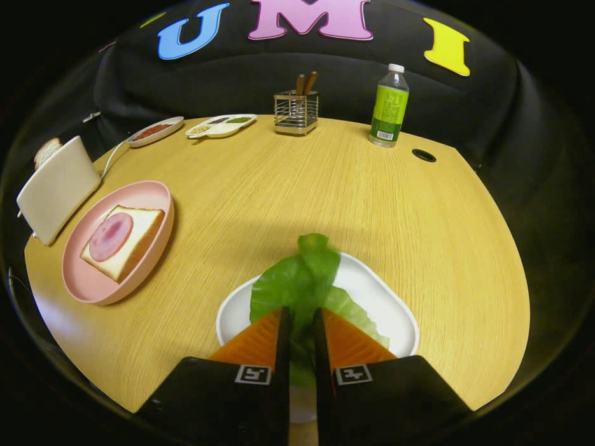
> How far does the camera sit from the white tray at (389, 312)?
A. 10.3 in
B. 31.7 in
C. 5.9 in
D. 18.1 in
C
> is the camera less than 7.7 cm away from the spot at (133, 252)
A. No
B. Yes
A
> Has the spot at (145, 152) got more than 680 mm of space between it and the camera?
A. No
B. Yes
A
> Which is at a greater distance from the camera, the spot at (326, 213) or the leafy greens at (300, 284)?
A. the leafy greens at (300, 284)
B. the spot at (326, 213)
B
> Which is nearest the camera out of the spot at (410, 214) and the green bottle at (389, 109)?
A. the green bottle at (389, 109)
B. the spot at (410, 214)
B
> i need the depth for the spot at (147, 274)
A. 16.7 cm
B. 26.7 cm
A
